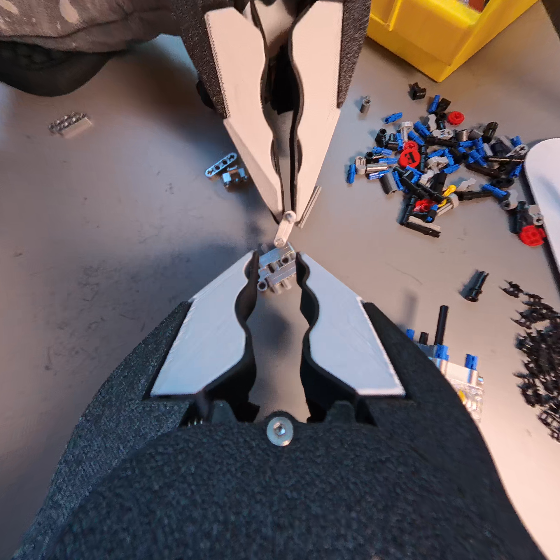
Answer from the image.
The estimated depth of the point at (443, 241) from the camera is 17.8 cm.
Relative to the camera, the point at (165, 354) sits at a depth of 7.3 cm.
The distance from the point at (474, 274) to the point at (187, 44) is 22.2 cm.
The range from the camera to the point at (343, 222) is 18.7 cm.
